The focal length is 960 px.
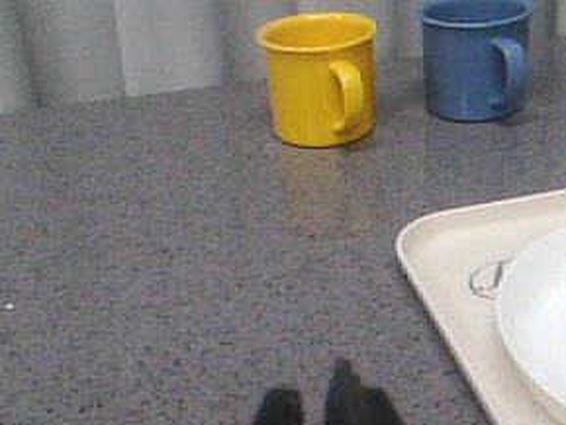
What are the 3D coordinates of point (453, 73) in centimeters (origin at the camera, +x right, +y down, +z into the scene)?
(11.0, -9.0, 61.7)

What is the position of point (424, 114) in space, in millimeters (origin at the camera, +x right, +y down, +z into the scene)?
(95, -66, 647)

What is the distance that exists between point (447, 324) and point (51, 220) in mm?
257

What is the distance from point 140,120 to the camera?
690mm

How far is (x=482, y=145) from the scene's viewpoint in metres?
0.592

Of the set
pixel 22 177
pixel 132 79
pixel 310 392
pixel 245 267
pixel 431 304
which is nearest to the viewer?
pixel 310 392

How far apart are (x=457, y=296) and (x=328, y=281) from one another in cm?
6.5

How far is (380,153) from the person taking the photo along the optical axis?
23.53 inches

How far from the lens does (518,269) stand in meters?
0.417

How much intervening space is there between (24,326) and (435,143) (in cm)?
27.9

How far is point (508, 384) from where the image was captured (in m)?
0.377

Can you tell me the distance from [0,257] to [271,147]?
0.610ft

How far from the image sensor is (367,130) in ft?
2.036

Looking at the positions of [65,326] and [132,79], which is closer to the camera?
[65,326]

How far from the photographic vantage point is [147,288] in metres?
0.476

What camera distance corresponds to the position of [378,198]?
0.540m

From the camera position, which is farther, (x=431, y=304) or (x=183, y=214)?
(x=183, y=214)

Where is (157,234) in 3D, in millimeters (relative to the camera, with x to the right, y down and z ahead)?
(-68, 12, 529)

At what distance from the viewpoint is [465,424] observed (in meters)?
0.363

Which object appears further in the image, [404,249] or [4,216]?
[4,216]

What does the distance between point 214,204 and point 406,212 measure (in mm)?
112

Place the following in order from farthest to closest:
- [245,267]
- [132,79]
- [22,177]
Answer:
[132,79] > [22,177] > [245,267]

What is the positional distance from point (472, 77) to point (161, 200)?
21.3 cm
